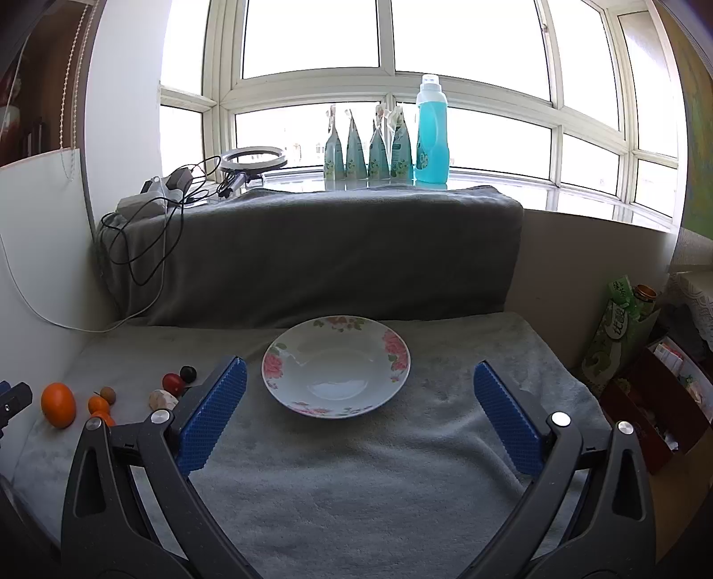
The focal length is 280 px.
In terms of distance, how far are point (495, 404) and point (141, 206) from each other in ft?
1.92

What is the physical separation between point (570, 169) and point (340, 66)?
1.27 meters

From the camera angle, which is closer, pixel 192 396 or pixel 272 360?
pixel 192 396

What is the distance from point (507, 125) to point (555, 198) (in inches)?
17.54

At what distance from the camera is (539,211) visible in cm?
39.6

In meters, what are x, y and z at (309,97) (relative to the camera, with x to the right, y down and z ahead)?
(-0.199, -0.745, 0.919)

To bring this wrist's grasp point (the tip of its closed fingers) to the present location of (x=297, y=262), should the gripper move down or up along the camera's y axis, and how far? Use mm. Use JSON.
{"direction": "up", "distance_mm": 66}

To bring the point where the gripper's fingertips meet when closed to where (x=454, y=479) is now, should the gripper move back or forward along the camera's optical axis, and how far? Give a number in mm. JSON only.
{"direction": "forward", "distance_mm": 64}

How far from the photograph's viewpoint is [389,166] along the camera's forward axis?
2.410ft

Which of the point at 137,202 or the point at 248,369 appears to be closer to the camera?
the point at 248,369

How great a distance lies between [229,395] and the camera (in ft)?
0.29

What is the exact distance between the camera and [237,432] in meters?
0.25

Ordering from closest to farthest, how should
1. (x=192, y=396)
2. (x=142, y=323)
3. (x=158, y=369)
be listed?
(x=192, y=396), (x=158, y=369), (x=142, y=323)

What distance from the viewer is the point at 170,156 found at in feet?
2.31

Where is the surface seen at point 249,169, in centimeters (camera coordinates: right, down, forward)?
(-32.5, -33.4, 73.1)

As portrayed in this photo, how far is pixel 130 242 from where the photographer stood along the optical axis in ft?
1.23

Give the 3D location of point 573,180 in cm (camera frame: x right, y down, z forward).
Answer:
(117.8, -55.3, 108.6)

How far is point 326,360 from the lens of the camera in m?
0.36

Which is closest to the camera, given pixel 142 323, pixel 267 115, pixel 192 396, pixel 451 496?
pixel 192 396

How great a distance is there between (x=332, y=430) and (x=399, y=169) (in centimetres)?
67.6

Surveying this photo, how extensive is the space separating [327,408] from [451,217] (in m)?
0.32

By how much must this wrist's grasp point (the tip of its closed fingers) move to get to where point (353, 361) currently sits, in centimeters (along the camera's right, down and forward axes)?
(-0.7, 6.9, 22.5)

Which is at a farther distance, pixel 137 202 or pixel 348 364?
pixel 137 202

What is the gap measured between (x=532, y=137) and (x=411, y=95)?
0.66m

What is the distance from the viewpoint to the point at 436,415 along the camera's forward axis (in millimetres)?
267

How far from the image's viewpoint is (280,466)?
0.709 feet

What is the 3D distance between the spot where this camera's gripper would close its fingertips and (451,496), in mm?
180
